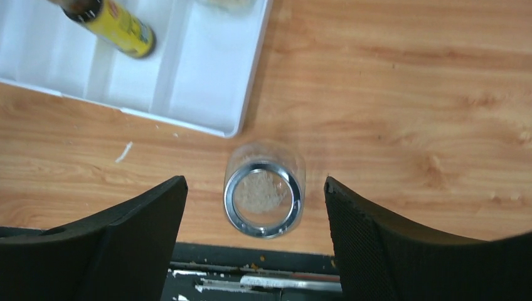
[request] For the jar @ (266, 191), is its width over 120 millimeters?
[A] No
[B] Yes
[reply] [A] No
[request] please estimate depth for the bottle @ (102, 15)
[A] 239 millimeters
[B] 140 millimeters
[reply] [A] 239 millimeters
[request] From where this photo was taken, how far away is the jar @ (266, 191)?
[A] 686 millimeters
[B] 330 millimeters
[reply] [B] 330 millimeters
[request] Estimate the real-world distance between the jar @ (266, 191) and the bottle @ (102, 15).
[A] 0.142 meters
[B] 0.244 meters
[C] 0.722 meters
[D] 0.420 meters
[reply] [B] 0.244 meters
